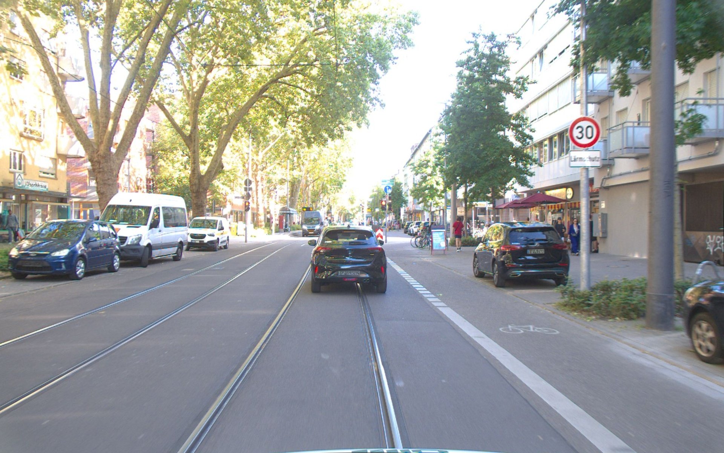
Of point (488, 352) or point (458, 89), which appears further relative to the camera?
point (458, 89)

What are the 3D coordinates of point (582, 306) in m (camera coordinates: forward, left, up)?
(10.98, -3.88, -1.44)

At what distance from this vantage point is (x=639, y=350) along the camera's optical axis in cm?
779

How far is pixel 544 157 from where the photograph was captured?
36.7m

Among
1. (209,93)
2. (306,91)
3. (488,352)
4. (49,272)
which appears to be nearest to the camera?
(488,352)

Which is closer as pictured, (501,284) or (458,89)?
(501,284)

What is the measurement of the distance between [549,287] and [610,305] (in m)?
4.68

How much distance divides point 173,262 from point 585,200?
70.2 ft

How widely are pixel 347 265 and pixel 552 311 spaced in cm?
421

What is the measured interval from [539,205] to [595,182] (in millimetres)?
5257

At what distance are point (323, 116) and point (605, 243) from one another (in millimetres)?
21238

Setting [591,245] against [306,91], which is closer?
[591,245]

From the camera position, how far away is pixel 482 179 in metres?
29.5

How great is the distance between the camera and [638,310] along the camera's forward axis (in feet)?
33.5

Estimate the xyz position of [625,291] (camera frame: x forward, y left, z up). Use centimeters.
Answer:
(1066, -452, -115)

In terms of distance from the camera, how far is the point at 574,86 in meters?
27.5

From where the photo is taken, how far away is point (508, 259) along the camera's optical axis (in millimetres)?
14683

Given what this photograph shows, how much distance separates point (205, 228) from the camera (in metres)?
33.3

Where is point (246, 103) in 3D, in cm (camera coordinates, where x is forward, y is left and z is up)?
(4832, 966, 901)

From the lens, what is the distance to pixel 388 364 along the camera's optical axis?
21.9ft

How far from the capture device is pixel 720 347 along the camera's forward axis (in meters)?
6.86

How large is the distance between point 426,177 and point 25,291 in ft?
162

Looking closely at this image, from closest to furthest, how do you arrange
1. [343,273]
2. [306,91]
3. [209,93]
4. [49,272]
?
[343,273] → [49,272] → [306,91] → [209,93]
